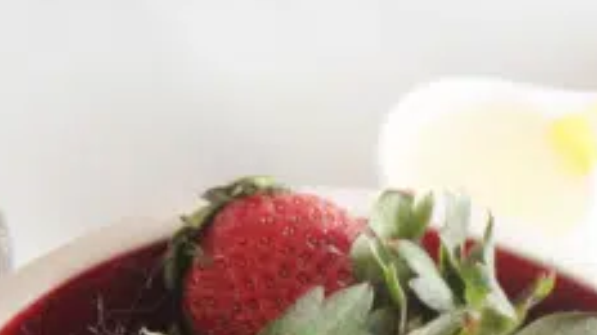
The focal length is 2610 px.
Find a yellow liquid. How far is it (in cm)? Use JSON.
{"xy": [505, 166], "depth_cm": 52.4}
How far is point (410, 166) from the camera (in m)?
0.522
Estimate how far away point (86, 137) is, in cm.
52.2
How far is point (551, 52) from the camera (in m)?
0.556
